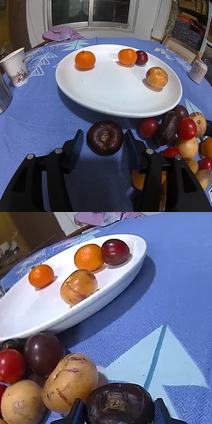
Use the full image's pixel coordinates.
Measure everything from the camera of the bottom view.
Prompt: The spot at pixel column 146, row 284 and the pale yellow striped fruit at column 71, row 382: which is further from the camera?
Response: spot at pixel column 146, row 284

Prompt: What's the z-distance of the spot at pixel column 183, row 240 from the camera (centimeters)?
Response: 31.1

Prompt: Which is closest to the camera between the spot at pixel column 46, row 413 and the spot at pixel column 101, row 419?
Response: spot at pixel column 101, row 419

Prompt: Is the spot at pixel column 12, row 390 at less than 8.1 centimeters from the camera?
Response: no

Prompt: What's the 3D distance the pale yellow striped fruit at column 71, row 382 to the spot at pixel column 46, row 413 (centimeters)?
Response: 5.4

